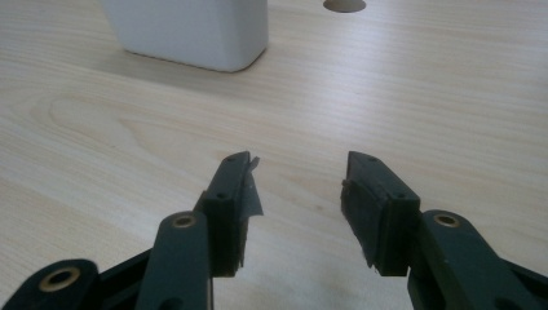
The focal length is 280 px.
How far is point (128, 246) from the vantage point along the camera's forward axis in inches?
5.72

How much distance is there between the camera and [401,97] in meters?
0.206

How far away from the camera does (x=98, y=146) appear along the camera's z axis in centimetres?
19.4

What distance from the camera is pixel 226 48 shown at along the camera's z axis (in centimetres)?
22.3

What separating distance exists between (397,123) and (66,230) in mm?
211

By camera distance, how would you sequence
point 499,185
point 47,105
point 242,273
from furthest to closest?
point 47,105, point 499,185, point 242,273

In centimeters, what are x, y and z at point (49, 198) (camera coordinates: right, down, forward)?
(-13.5, 2.6, 16.8)

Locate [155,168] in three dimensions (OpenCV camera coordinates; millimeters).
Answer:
(-74, 9, 178)

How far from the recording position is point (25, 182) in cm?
17.7

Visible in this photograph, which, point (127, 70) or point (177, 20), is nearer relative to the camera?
point (177, 20)

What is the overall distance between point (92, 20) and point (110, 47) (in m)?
0.085

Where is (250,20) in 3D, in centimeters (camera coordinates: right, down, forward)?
(-1.8, -10.6, 21.9)

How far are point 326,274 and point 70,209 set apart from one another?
148mm

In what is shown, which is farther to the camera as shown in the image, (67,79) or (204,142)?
(67,79)

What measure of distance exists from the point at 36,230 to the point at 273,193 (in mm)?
133

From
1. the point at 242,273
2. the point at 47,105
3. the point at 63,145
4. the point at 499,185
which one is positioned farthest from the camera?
the point at 47,105

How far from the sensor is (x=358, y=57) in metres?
0.244

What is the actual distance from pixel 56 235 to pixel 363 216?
0.532ft

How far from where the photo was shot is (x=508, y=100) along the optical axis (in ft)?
0.649

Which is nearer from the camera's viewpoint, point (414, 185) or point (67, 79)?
point (414, 185)

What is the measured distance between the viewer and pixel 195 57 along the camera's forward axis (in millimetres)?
240

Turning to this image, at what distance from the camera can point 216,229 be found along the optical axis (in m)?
0.073

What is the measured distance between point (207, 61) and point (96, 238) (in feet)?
0.516
